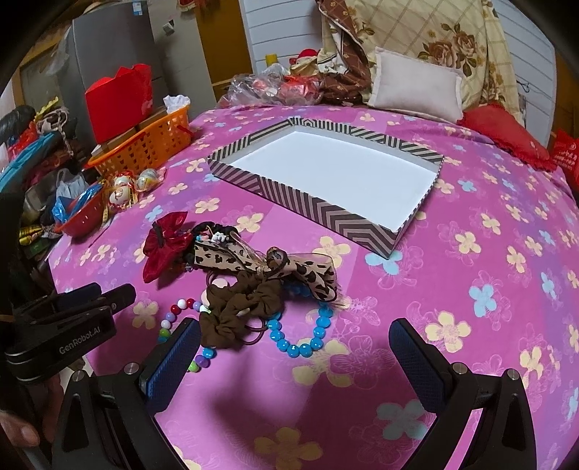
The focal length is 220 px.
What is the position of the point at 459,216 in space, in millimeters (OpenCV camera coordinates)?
(217, -52, 226)

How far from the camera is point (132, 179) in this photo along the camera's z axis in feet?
1.248

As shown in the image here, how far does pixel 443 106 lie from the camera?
1.850 ft

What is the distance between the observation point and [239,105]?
0.737 metres

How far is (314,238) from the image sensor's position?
0.232 metres

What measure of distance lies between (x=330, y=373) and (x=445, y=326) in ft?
0.341

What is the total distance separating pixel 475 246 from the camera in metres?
0.194

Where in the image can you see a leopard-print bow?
[261, 263]

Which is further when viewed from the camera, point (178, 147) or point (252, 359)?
point (178, 147)

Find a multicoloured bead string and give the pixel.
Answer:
[173, 318]

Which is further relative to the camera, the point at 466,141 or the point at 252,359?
the point at 466,141

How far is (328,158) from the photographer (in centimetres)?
34.1

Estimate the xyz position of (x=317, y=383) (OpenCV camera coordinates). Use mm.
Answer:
(19, 90, 141)

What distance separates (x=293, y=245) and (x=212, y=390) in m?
0.158

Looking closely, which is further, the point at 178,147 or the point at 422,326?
the point at 178,147

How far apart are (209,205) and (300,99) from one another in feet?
2.301

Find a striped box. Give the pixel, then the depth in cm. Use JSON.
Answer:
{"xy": [308, 202], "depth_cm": 22.6}

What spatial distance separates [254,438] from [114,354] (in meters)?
0.171

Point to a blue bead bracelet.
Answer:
(300, 343)

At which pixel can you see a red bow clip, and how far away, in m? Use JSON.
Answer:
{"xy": [165, 246], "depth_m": 0.212}

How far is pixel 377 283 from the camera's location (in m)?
0.187

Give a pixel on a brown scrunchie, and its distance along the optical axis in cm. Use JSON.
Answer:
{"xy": [242, 307], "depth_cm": 15.8}

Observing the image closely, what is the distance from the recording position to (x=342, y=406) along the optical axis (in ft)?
0.416
